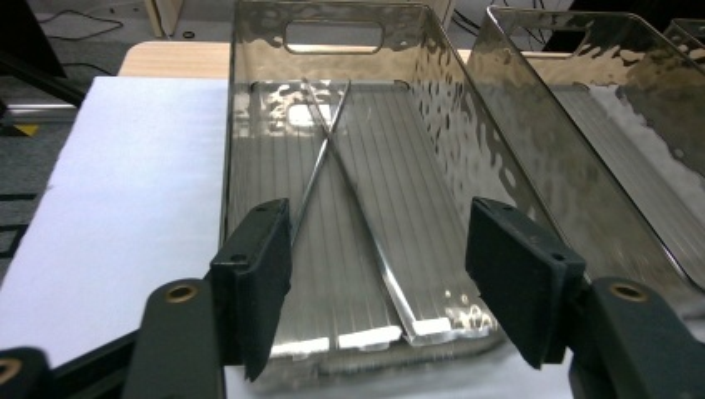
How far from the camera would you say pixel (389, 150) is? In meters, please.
0.294 m.
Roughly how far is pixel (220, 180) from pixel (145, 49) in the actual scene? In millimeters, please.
226 mm.
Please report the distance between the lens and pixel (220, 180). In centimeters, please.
26.1 cm.
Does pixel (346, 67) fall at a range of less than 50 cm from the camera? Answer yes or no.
Yes.
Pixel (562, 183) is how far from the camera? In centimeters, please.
23.1 cm.
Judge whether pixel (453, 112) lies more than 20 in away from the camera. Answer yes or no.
No.
